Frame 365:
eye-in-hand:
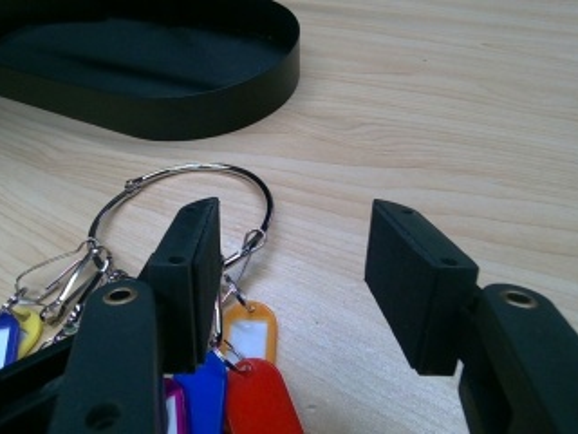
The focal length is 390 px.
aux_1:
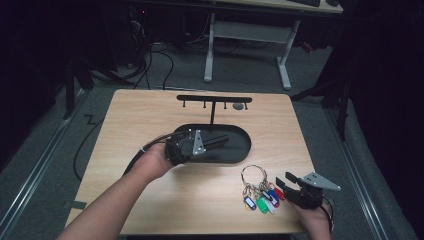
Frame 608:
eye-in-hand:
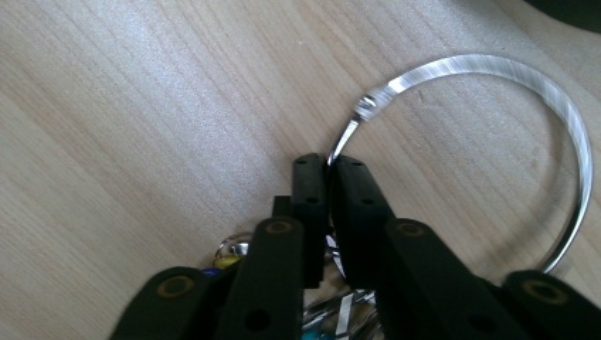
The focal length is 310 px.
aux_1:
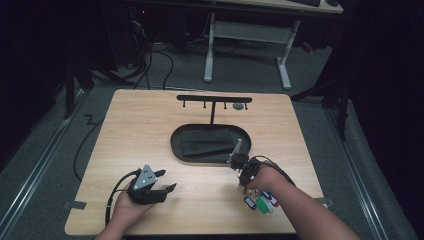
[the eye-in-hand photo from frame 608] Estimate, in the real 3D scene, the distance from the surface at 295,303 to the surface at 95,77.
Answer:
9.3 centimetres
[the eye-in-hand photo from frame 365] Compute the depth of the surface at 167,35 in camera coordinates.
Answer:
33.1 centimetres
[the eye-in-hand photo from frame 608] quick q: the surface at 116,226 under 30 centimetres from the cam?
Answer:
yes
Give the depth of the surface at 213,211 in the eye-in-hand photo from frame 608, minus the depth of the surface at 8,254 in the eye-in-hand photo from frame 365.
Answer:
-6.9 centimetres
